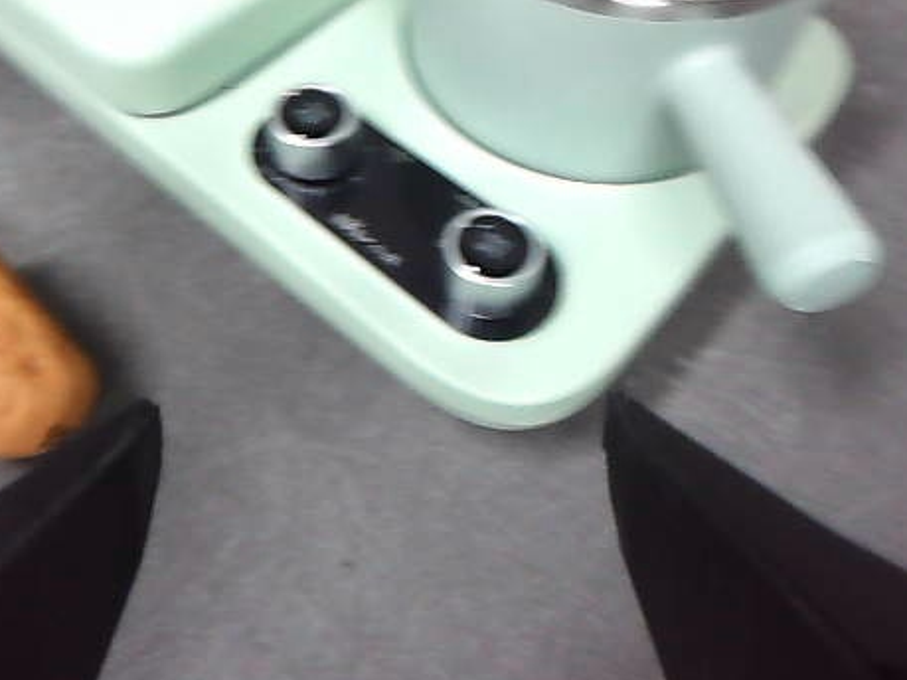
the pot handle at (811, 250) long side ... 9 centimetres
the pot handle at (811, 250) width (real) ... 3 centimetres
est. distance the potato at (2, 372) to the pot handle at (811, 250) ... 25 centimetres
